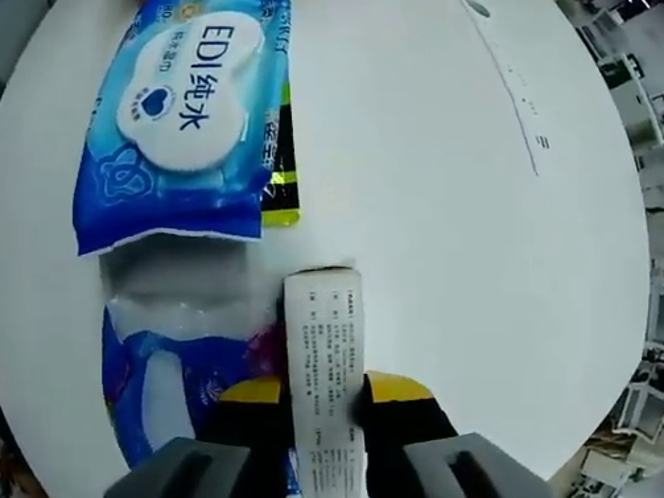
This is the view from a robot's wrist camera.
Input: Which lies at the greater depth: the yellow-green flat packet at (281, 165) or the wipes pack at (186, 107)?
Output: the yellow-green flat packet
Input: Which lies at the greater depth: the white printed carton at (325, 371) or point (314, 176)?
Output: point (314, 176)
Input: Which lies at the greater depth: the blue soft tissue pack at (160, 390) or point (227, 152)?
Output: point (227, 152)
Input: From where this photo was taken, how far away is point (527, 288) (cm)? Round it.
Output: 20 centimeters
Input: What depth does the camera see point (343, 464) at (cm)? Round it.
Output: 9 centimeters
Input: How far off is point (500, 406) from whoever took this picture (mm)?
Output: 186 millimeters
